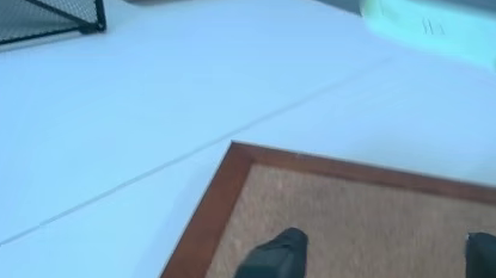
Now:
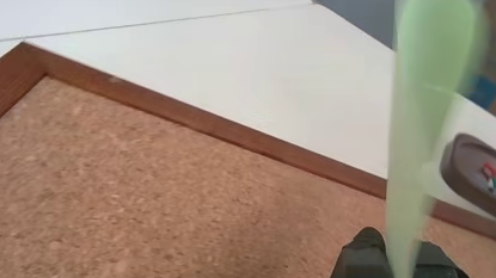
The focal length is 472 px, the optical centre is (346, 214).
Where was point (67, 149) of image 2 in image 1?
[283, 216]
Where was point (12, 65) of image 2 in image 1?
[233, 160]
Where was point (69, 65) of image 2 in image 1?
[266, 151]
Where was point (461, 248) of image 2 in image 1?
out of view
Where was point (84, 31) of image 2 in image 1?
[262, 120]
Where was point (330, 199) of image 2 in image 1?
[488, 220]
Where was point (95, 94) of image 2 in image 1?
[288, 170]
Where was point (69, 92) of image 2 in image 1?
[271, 172]
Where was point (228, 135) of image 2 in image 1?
[392, 181]
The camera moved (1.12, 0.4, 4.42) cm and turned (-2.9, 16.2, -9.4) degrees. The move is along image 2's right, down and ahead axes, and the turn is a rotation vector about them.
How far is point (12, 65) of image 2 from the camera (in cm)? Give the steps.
Same point in image 1: (233, 160)
Lens distortion: too large to triangulate
Estimated depth ≈ 19.9 cm
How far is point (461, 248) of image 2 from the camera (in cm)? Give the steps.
Same point in image 1: out of view, so can't triangulate
Estimated depth ≈ 26.3 cm
